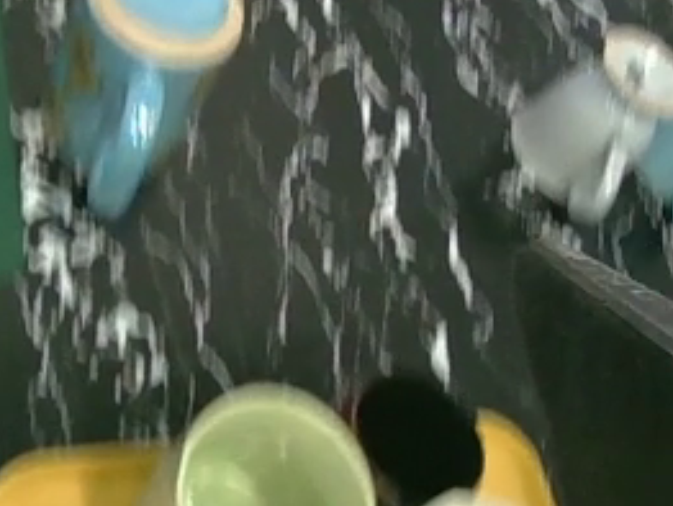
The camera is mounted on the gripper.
From where this photo was taken, how far away is the spot at 661,163?
Options: 51 cm | 24 cm | 75 cm | 35 cm
Answer:
75 cm
Work out whether the spot at 160,494 or the spot at 288,73 is the more distant one.
Options: the spot at 160,494 | the spot at 288,73
Answer:
the spot at 288,73
The spot at 376,29 to the spot at 214,445, how far?
Options: 91 cm | 58 cm | 38 cm
Answer:
38 cm
is the spot at 337,8 closer than 100 cm to the camera
Options: Yes | No
Answer:
Yes
